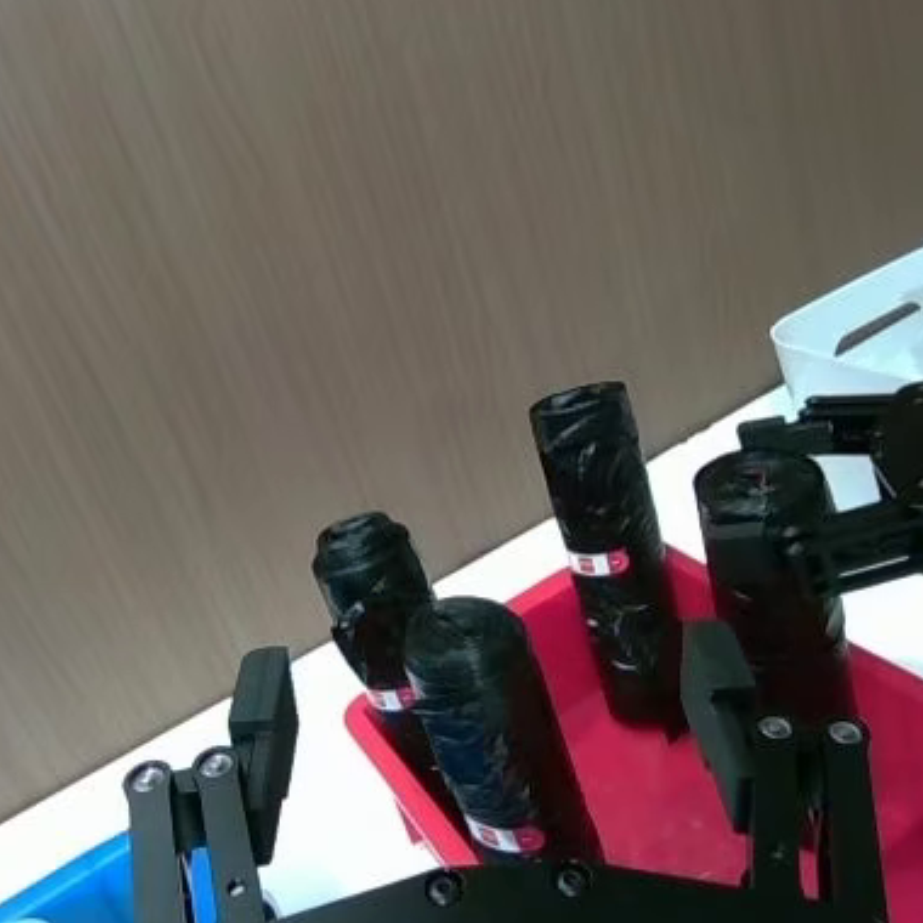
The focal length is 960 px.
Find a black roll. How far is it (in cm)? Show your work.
Location: (484, 705)
Endpoints: (436, 760), (555, 718)
Apparent size = sqrt((555 - 436)^2 + (760 - 718)^2) = 126 px
Physical size: about 4.0 cm
Depth = focal length * physical size / apparent size = 960 * 4.0 / 126 = 30.5 cm
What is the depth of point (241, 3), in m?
0.511
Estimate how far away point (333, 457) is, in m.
0.581
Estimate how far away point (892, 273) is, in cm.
59.3
